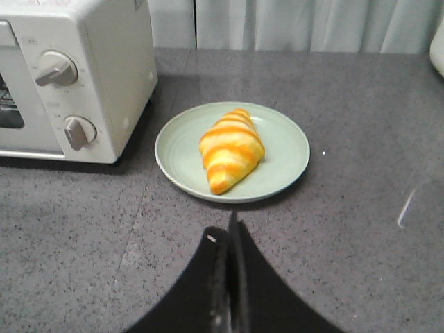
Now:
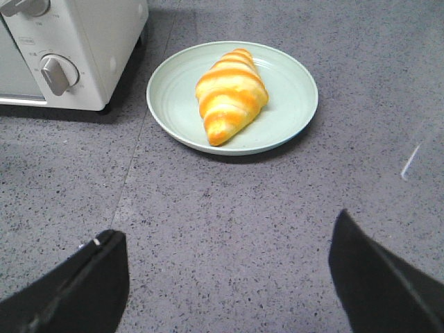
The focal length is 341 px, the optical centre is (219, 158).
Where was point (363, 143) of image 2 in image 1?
[353, 193]
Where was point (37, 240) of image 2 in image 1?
[49, 282]
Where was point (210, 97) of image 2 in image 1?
[212, 151]
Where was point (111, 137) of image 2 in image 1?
[121, 186]
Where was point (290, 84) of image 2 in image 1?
[284, 139]
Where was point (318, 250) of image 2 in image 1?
[313, 292]
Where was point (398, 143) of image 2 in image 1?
[385, 193]
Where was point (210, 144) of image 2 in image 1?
[212, 193]
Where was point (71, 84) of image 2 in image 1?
[89, 140]
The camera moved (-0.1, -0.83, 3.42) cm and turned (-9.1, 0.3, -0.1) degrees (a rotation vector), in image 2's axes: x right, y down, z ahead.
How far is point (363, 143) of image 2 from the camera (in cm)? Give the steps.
In image 1: (353, 193)
Lens distortion: small
Without the rotation = (353, 193) rotated by (9.1, -0.3, 0.1) degrees = (350, 139)
Shift in x = 350 - 363 = -13 px
Pixels from centre = 350 - 219 = 131 px
Depth = (focal length · move right - pixels from centre · move ahead) / shift = (341 · (-0.1) - 131 · 3.42) / (-13) = (-34.1 - 448.02) / (-13) = -482.12 / (-13) = 37.1 cm
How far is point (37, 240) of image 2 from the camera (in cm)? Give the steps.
In image 1: (49, 282)
Lens distortion: small
Without the rotation = (49, 282) rotated by (9.1, -0.3, 0.1) degrees = (54, 224)
Shift in x = 54 - 37 = 17 px
Pixels from centre = 54 - 219 = -165 px
Depth = (focal length · move right - pixels from centre · move ahead) / shift = (341 · (-0.1) - (-165) · 3.42) / 17 = (-34.1 - (-564.3)) / 17 = 530.2 / 17 = 31.2 cm
